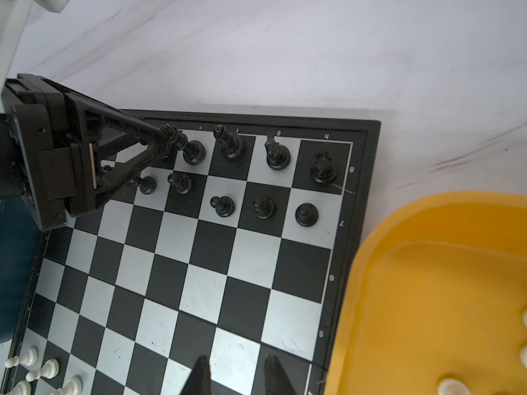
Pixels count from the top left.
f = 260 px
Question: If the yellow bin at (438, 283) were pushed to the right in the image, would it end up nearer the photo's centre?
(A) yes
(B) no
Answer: B

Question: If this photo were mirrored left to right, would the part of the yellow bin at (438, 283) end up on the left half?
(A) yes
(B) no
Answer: A

